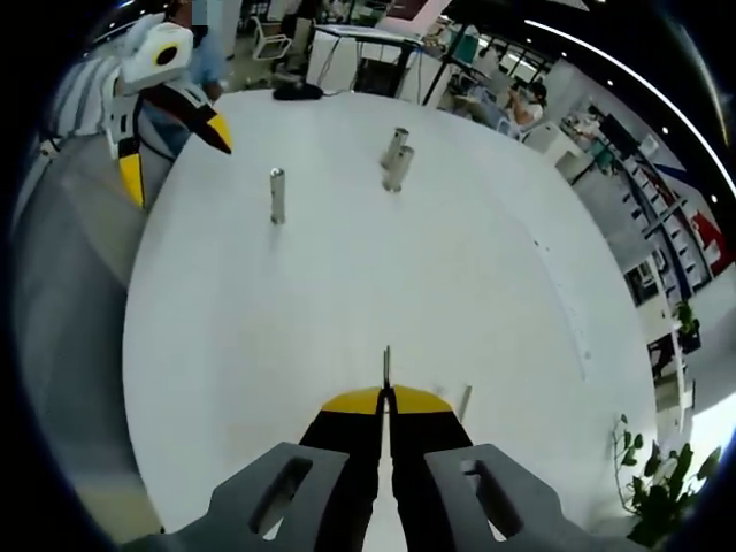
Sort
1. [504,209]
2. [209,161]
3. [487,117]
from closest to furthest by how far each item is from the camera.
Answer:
1. [209,161]
2. [504,209]
3. [487,117]

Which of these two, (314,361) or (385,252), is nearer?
(314,361)

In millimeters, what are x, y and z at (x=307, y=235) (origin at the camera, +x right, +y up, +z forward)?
(-75, 46, 237)

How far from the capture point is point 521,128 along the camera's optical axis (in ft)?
5.38

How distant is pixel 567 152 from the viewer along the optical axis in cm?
232.5

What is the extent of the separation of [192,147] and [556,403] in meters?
0.64

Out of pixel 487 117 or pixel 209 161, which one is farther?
pixel 487 117

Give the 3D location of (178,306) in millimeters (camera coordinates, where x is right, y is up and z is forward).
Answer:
(-183, -24, 162)

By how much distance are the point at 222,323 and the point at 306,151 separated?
25.9 centimetres

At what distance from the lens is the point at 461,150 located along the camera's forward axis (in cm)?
45.0

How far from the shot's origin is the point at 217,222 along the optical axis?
0.21 meters

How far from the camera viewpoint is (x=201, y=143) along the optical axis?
26.0 cm

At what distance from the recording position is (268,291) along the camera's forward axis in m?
0.20

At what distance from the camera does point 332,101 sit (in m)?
0.41

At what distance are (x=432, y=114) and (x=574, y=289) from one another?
536mm

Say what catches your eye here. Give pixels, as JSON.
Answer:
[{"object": "thin cotter pin", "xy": [386, 366]}]

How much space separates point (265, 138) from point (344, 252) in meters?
0.24

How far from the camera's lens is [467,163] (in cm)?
42.4
